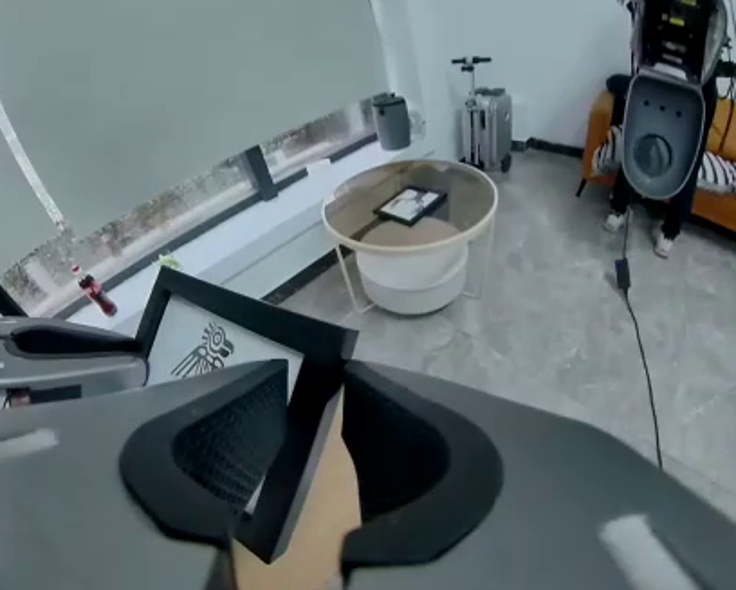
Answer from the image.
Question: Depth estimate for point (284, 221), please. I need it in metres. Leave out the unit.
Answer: 1.083

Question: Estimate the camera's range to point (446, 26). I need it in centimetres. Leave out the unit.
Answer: 112.7

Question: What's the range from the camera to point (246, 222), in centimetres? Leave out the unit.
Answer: 112.2

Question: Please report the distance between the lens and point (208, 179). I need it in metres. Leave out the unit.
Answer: 1.085

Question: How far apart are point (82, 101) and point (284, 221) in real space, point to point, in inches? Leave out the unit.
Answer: 36.4

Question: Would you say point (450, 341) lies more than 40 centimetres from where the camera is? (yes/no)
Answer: Yes

